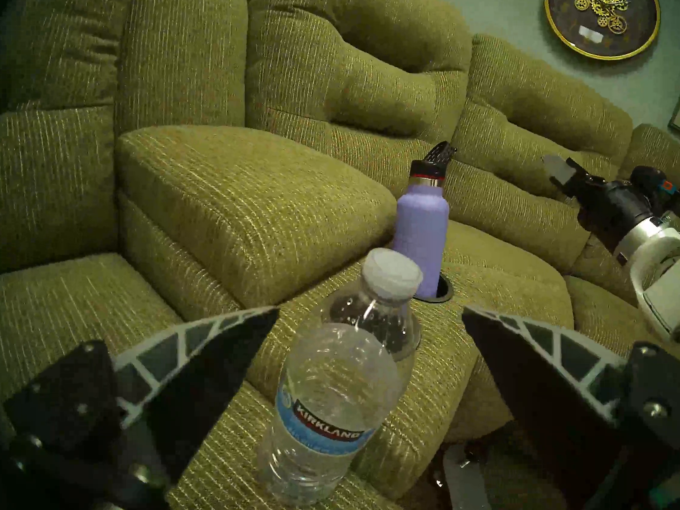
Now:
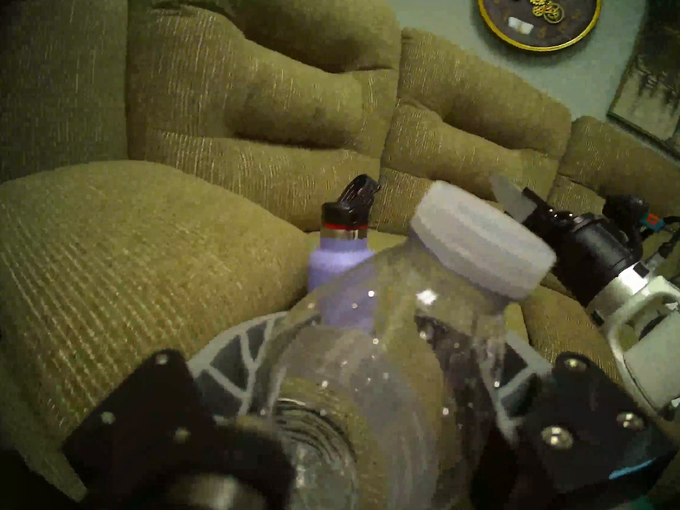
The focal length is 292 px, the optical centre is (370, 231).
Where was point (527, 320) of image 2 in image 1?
[575, 307]
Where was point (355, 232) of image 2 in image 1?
[435, 181]
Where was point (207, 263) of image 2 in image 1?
[333, 191]
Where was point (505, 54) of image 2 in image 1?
[571, 61]
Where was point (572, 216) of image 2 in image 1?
[605, 182]
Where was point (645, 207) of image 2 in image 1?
[661, 176]
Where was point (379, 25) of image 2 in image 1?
[454, 32]
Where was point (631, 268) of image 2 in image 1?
[648, 219]
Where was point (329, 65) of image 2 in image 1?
[409, 66]
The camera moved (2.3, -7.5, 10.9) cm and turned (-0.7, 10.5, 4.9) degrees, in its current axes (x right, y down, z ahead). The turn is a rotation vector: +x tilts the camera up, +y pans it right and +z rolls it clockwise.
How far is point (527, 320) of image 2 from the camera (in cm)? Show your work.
In image 1: (575, 307)
Lens distortion: too large to triangulate
Depth by eye ~ 72.0 cm
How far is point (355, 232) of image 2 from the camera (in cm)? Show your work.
In image 1: (435, 181)
Lens distortion: small
Without the rotation = (435, 181) rotated by (0.7, -10.5, -4.9) degrees = (376, 175)
Disparity in y = 175 - 232 = -57 px
Pixels from centre = 175 - 231 = -56 px
Depth = (focal length * move down - pixels from centre * move ahead) / disparity = (292 * (-7.5) - (-56) * 10.9) / (-57) = (-2190 - (-610.4)) / (-57) = -1579.6 / (-57) = 27.7 cm
